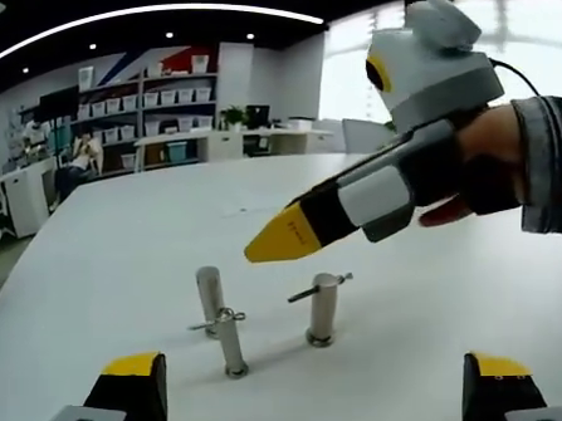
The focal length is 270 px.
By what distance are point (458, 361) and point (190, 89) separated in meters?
5.326

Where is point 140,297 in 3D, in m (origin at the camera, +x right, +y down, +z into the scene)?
(-0.162, 0.092, 0.261)

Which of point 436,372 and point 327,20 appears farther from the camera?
point 327,20

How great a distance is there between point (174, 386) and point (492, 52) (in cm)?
302.2

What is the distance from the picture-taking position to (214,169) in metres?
0.906

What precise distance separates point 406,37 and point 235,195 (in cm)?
53.5

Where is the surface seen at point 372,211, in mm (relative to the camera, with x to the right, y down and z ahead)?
(44, 0, 123)

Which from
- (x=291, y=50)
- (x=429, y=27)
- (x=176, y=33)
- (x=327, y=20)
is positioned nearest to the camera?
(x=429, y=27)

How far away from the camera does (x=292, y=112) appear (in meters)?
5.106

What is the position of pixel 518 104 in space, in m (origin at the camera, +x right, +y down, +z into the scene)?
(0.122, -0.062, 0.091)

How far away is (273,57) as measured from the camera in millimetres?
5142

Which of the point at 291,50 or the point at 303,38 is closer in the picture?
the point at 303,38

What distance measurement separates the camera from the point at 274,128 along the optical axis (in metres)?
3.513

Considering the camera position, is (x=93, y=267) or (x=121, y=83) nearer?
(x=93, y=267)

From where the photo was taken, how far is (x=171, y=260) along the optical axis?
338 millimetres

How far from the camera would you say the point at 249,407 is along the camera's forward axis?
149 millimetres

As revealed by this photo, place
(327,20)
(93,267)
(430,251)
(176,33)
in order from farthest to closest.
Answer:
(176,33)
(327,20)
(430,251)
(93,267)

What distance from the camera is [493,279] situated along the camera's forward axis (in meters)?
0.287

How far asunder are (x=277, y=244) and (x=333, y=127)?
4.124 metres

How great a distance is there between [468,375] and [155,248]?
0.400 meters

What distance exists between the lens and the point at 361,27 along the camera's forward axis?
10.516 ft

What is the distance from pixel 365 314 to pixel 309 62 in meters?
5.104

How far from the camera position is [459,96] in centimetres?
10.4
